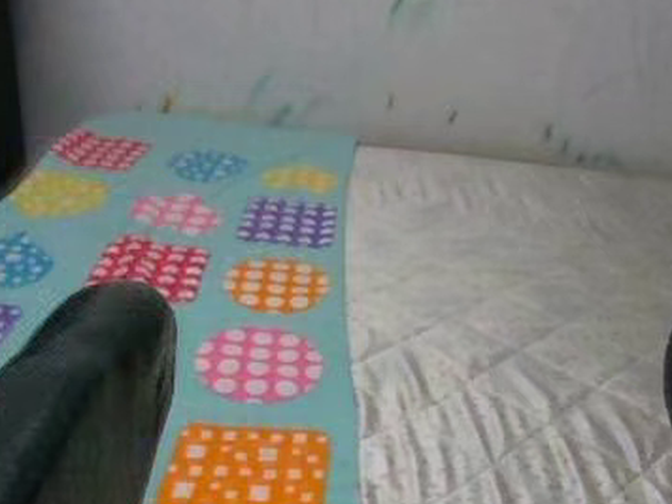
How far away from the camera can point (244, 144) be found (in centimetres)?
134.8

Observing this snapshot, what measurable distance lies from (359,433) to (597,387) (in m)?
0.277

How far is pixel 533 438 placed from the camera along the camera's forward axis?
724mm

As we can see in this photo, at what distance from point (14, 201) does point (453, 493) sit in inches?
28.49

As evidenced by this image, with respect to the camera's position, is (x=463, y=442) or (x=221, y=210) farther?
(x=221, y=210)

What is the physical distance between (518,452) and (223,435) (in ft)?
0.900

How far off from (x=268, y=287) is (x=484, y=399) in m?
0.303

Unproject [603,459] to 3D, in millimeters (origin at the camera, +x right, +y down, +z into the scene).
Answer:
(253, 197, 702)

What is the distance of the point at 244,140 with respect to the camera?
1366 millimetres

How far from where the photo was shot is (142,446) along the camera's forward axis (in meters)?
0.089

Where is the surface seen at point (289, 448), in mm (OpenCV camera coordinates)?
(-41, 178, 685)

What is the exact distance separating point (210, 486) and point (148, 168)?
2.230 ft

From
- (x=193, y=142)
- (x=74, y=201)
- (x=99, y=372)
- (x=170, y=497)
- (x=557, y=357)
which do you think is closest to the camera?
(x=99, y=372)

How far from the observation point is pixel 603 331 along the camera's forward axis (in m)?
0.913

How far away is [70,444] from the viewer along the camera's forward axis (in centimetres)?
6.8

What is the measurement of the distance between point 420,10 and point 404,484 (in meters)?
0.967

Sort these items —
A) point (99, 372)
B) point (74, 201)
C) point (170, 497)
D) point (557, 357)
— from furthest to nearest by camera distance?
point (74, 201), point (557, 357), point (170, 497), point (99, 372)

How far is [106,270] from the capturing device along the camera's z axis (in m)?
0.933

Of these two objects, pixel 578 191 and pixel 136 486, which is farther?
pixel 578 191

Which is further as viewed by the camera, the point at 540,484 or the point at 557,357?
the point at 557,357

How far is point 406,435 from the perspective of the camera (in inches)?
28.12

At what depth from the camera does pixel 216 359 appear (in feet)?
2.617

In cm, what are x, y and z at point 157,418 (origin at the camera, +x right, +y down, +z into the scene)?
(-2.2, 2.1, 9.5)
